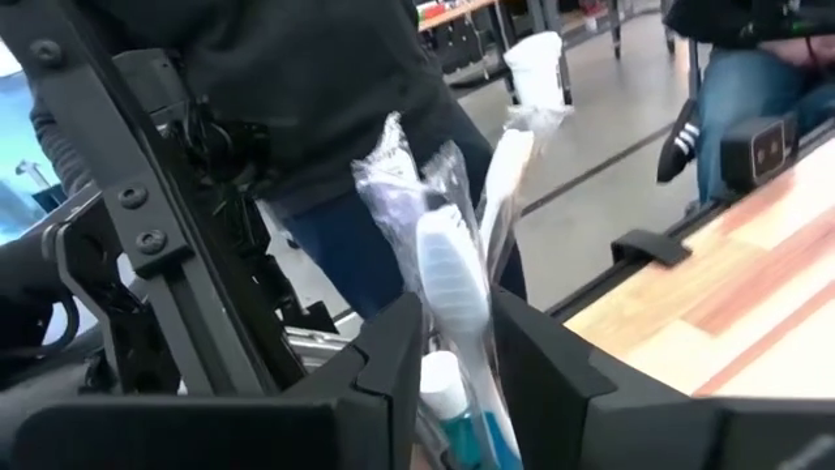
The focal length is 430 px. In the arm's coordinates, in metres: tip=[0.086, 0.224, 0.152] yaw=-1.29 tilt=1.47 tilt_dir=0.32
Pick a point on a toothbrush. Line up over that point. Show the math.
Toothbrush: at (450, 268)
Going straight down, the gripper lands at: (458, 308)
Gap right in the image ≈ 0.003 m
Gap up in the image ≈ -0.002 m
Image right, in the arm's axes = (cos(yaw), sin(yaw)) = (cos(-1.29), sin(-1.29)) = (0.277, -0.961)
Image up, in the arm's axes = (-sin(yaw), cos(yaw)) = (0.961, 0.277)
Move = gap right × image right + gap up × image up = 0.003 × (0.277, -0.961) + (-0.002) × (0.961, 0.277) = (-0.001, -0.003) m
New position = tip + move = (0.086, 0.224) + (-0.001, -0.003) = (0.085, 0.221) m
Length of the move = √((-0.001)² + (-0.003)²) = 0.003 m
Lined up before moving (within 0.02 m)? 0.003 < 0.02, so yes
